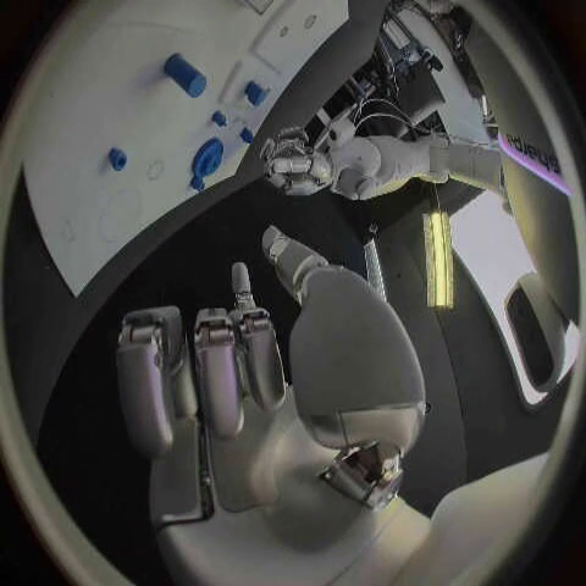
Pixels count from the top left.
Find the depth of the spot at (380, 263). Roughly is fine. ~2.17m
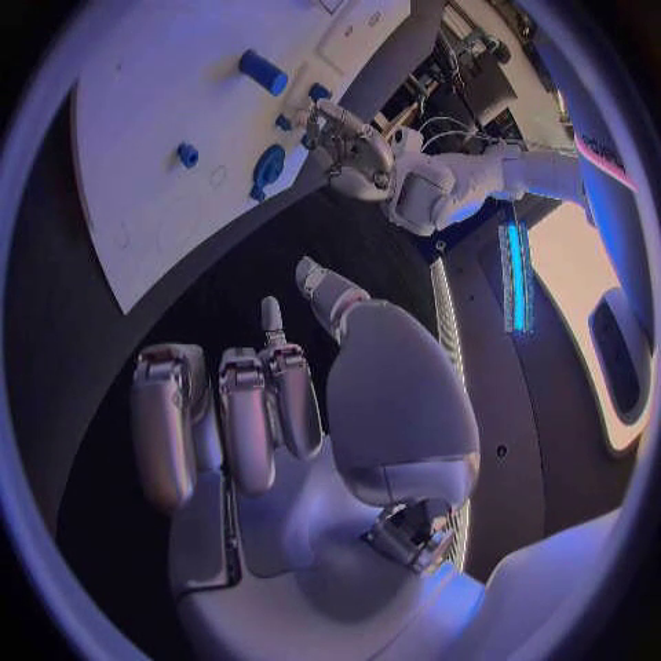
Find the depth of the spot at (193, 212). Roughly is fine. ~0.16m
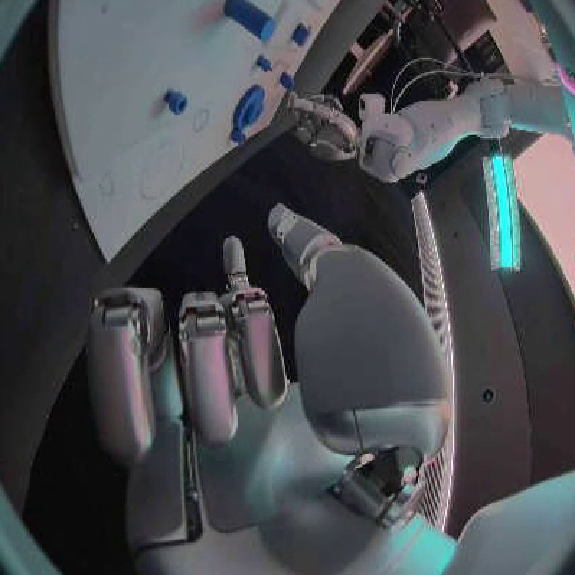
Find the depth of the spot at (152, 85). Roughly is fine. ~0.08m
